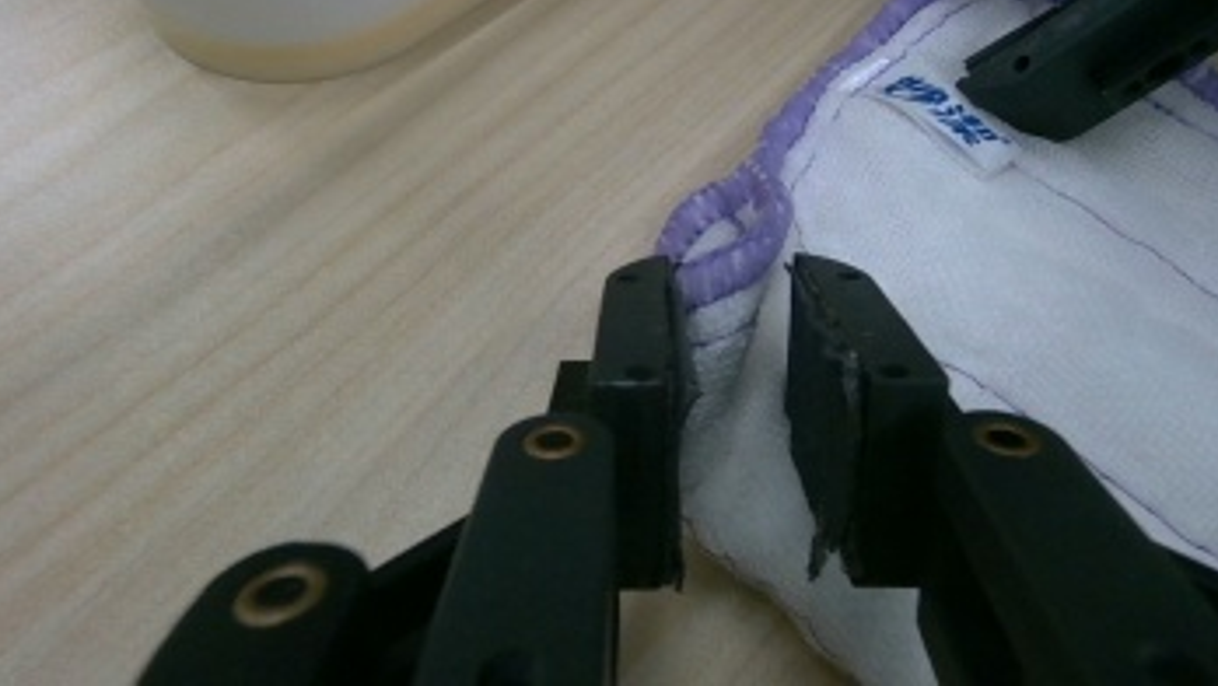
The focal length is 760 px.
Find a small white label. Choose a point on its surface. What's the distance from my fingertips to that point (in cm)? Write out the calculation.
Where the fingertips would meet: at (736, 316), depth ≈ 11.4 cm
Small white label: at (932, 106), depth ≈ 12.6 cm
Ahead = object depth - fingertip depth = 12.6 - 11.4 = 1.2 cm
Right of the fingertips ≈ 3.4 cm
Down from the fingertips ≈ -3.4 cm
Straight-line distance = sqrt(ahead^2 + right^2 + down^2) = sqrt(1.2^2 + 3.4^2 + (-3.4)^2) = 5.0 cm
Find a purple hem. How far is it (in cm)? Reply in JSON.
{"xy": [726, 271], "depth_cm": 10.2}
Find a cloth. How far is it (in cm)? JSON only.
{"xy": [1142, 274], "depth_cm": 11.2}
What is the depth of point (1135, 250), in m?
0.116
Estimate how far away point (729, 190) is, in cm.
11.7
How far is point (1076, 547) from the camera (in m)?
0.054
